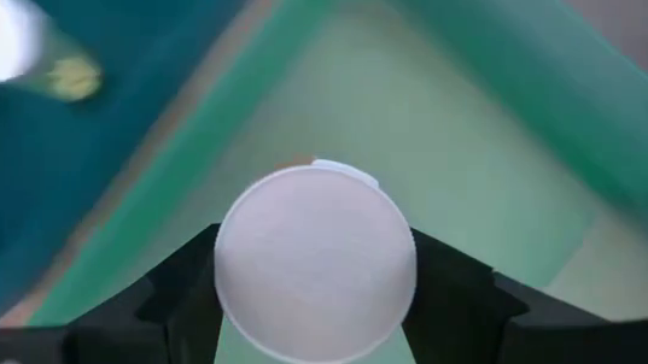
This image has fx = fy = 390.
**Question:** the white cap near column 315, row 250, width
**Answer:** 4.4 centimeters, roughly.

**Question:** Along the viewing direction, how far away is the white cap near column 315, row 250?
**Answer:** 8.5 centimeters from the camera.

